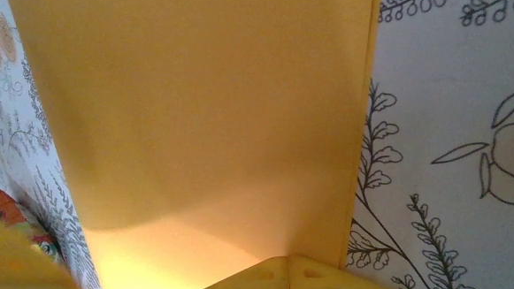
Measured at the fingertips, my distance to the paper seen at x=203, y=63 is 0.061m.
